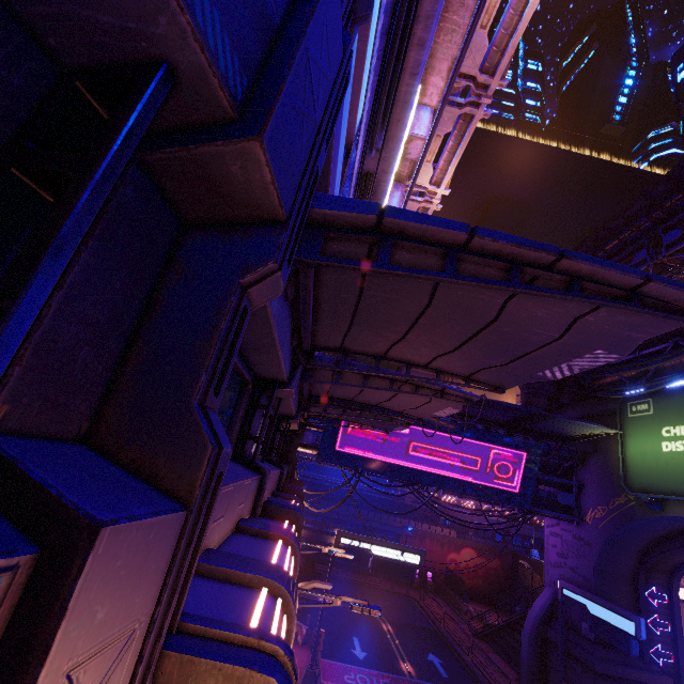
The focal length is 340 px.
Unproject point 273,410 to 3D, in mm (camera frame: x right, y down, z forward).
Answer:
(-1935, 1935, 9602)

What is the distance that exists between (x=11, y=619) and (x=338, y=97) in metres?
3.04

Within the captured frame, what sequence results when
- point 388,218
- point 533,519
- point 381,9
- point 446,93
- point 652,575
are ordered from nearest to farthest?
1. point 388,218
2. point 381,9
3. point 446,93
4. point 652,575
5. point 533,519

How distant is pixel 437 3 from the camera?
4770 millimetres

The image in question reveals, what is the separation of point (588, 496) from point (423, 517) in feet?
90.4

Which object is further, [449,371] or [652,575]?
[652,575]

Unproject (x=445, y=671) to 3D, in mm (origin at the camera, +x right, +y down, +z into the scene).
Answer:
(6785, 21691, 22500)

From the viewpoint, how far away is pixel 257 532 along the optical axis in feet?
14.9

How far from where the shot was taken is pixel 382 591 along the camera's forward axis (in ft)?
117

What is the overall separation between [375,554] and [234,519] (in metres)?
18.4

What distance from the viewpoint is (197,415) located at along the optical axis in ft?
5.12

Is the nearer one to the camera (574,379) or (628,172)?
(574,379)

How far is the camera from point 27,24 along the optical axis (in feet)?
3.85

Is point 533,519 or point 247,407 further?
point 533,519

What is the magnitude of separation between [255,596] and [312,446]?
67.3ft

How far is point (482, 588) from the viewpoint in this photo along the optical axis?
1578 inches

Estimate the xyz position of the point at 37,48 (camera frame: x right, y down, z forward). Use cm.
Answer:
(-109, -105, 122)

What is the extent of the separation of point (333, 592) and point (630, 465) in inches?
1063

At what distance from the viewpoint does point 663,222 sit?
130 ft

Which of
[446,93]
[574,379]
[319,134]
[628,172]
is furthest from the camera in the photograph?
[628,172]

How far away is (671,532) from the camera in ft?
62.7

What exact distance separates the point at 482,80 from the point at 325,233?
1267 cm

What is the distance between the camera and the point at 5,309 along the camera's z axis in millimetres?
929
